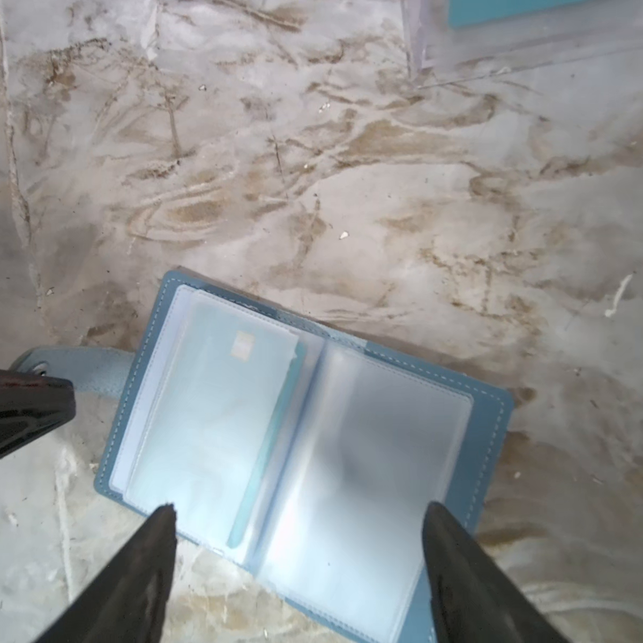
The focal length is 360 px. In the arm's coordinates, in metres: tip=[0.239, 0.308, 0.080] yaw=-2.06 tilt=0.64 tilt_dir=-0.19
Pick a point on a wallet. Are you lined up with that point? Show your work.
Wallet: at (298, 434)
Going straight down, the gripper lands at: (323, 470)
Offset right in the image ≈ -0.010 m
Offset up in the image ≈ 0.013 m
Image right, in the arm's axes = (cos(yaw), sin(yaw)) = (cos(-2.06), sin(-2.06)) = (-0.470, -0.883)
Image up, in the arm's axes = (-sin(yaw), cos(yaw)) = (0.883, -0.470)
Move = offset right × image right + offset up × image up = -0.010 × (-0.470, -0.883) + 0.013 × (0.883, -0.470) = (0.016, 0.003) m
Target = tip + move = (0.239, 0.308) + (0.016, 0.003) = (0.255, 0.311) m
Length of the move = √(0.016² + 0.003²) = 0.016 m
Lined up (within 0.02 m)? 0.016 < 0.02, so yes
